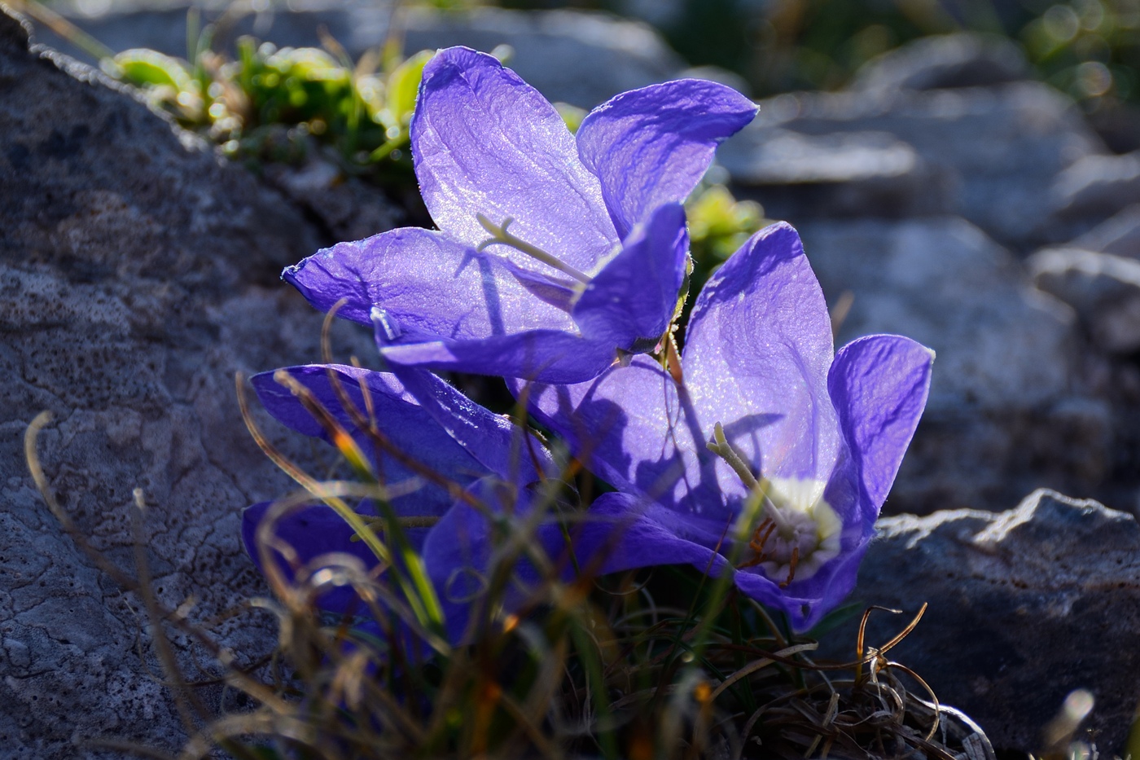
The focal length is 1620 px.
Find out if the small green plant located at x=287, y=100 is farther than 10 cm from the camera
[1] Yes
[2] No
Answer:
1
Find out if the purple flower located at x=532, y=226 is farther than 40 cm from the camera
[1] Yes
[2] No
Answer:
2
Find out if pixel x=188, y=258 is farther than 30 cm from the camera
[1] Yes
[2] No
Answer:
2
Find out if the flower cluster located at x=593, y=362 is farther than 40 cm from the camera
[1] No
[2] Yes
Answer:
1
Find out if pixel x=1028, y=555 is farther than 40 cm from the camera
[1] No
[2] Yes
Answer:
1
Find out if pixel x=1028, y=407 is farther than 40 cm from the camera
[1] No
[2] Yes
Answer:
1
